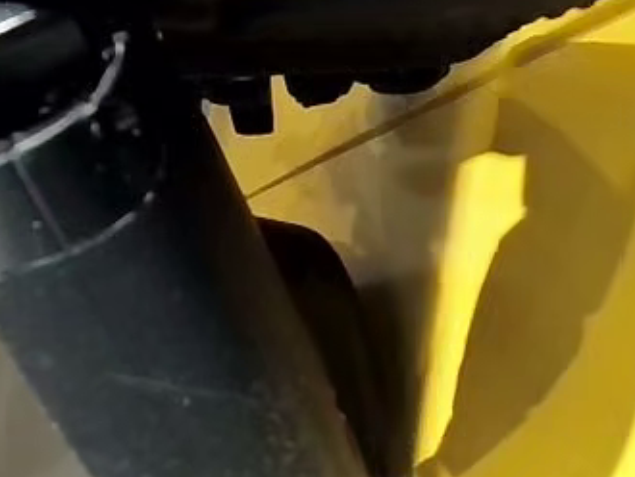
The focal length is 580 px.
So is point (549, 262) further from the camera than 2.7 in, would you say? Answer yes or no.
yes

Depth of point (108, 397) from the viewer?
It's about 2.4 in away.

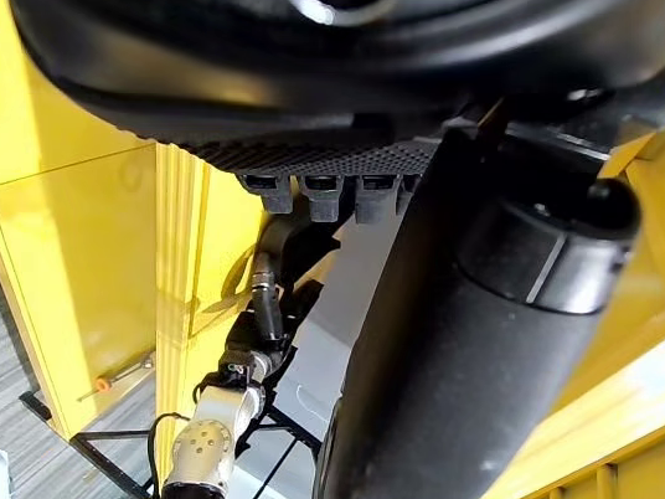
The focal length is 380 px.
So is point (204, 196) further from the camera than 30 in, would you say? Answer yes or no.
no

Depth of point (366, 51) from the viewer?
It's about 2.1 in away.

